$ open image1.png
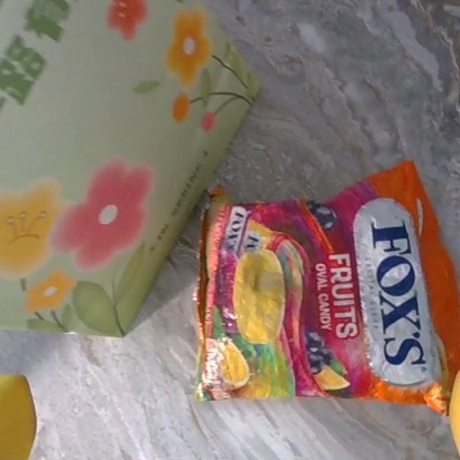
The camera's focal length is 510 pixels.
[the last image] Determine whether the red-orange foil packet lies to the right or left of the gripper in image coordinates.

right

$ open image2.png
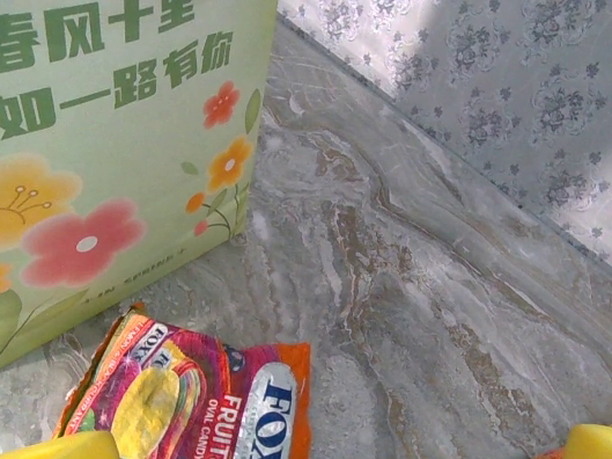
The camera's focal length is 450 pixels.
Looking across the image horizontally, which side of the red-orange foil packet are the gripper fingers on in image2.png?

right

